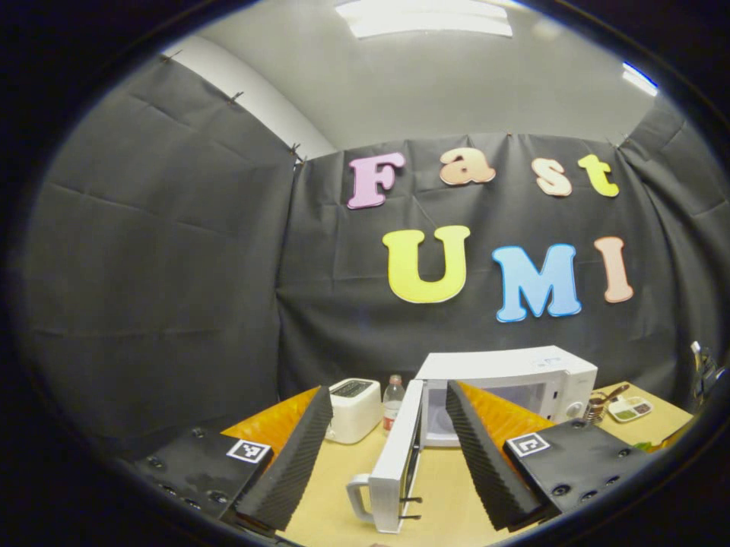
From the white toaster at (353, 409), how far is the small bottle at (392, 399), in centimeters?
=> Straight line: 12.1cm.
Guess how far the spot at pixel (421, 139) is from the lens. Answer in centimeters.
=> It's roughly 110.7cm from the lens.
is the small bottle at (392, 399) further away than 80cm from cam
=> No
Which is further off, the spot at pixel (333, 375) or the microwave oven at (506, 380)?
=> The spot at pixel (333, 375).
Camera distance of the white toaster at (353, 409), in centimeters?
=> Close to 55.8cm.
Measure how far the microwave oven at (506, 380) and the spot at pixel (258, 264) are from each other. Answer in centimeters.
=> About 102.4cm apart.
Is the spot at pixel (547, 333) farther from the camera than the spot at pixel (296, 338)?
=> No
